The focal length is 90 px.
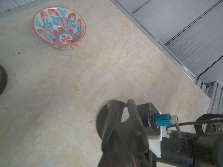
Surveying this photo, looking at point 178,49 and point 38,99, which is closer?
point 38,99

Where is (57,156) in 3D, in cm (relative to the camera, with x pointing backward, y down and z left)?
(-21.3, 15.2, 12.0)

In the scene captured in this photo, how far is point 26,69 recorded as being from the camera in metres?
0.26

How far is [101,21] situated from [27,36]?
0.23m

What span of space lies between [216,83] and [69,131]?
0.64m

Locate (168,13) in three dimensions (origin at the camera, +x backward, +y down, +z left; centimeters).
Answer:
(-38.6, -27.3, -24.1)

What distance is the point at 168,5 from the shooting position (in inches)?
14.65

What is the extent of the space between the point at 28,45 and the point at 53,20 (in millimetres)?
93

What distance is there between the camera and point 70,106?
9.94 inches

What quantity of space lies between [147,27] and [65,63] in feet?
1.36

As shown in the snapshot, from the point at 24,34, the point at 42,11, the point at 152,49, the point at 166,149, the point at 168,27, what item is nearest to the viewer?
the point at 166,149

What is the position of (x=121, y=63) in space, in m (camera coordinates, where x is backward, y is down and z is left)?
(-0.329, -0.065, -0.037)

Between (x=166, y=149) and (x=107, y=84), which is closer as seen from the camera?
(x=166, y=149)

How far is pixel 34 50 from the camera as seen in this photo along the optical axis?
0.936 ft

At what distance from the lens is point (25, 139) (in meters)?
0.21

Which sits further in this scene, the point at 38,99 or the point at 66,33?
the point at 66,33

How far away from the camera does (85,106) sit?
10.18 inches

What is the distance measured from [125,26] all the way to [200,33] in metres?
0.30

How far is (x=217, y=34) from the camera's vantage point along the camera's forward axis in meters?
0.32

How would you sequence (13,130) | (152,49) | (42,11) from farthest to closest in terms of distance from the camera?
(152,49)
(42,11)
(13,130)

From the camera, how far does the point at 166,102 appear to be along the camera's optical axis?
1.022 feet

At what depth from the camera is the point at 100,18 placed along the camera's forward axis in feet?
1.24

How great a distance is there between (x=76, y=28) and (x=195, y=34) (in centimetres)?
45.8
